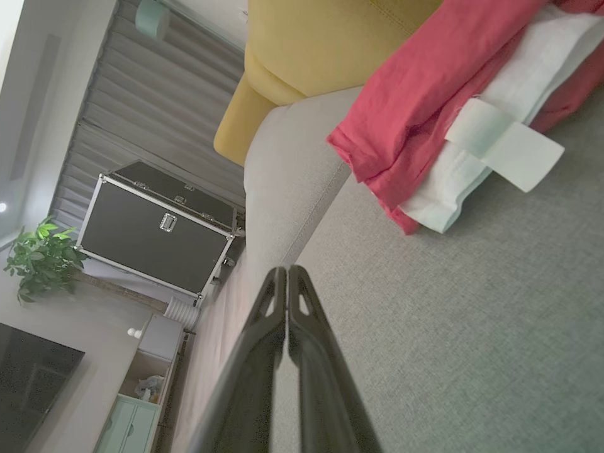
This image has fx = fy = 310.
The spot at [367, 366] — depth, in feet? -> 0.7 ft
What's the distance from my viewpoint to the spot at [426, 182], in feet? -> 0.7 ft
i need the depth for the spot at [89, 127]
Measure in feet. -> 10.7 ft
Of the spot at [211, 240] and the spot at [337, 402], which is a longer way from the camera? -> the spot at [211, 240]
